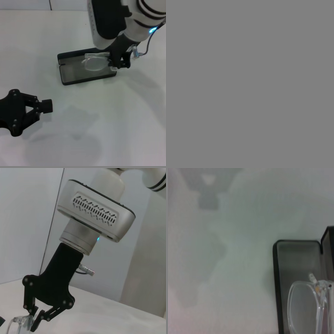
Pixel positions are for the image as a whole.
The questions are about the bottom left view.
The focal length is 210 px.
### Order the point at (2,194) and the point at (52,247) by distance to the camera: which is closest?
The point at (2,194)

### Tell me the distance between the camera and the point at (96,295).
89.2cm

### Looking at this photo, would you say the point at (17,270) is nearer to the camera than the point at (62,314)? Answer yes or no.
No

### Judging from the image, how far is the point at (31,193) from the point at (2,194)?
14.7cm

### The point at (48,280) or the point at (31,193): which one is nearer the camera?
The point at (48,280)

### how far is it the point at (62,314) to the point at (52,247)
40.4cm

